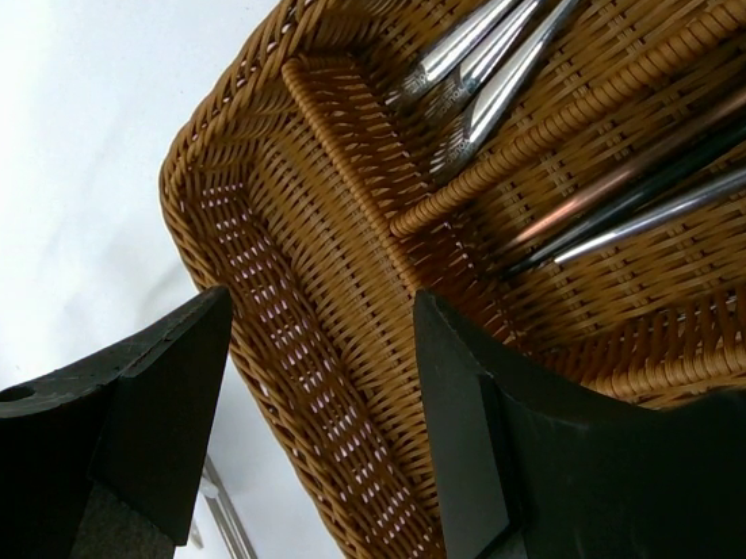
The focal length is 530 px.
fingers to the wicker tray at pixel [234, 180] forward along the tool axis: 0.147 m
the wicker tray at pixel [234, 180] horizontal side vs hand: Left
